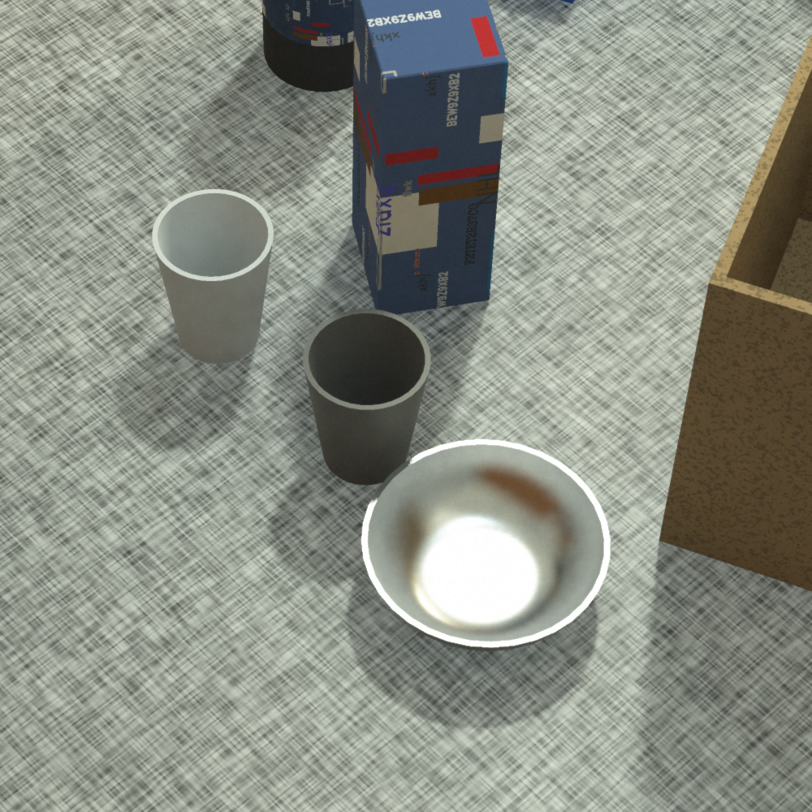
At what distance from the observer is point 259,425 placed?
136.5cm

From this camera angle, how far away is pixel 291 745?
1.243 m

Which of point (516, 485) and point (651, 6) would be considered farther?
point (651, 6)

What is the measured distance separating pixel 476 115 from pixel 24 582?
347mm

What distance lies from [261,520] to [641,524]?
20.8cm

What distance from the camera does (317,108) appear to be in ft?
4.964

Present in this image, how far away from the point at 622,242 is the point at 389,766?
0.381 meters

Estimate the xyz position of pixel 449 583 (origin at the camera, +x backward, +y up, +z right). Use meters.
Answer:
(-1.300, -0.095, 0.023)

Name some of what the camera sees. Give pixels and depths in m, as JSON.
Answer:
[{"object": "bowl", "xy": [485, 545], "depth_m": 1.315}]

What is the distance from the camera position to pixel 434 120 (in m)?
1.289

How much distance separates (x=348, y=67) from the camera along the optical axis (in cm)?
151.0

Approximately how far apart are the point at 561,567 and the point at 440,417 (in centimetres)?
12.3

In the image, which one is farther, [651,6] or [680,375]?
[651,6]

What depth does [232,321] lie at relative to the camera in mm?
1354

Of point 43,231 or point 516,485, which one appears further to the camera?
point 43,231

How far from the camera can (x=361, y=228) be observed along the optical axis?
1419 millimetres

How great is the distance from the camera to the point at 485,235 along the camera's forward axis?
1.374m

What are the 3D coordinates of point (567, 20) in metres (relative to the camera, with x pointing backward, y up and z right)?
(-1.565, 0.249, 0.104)
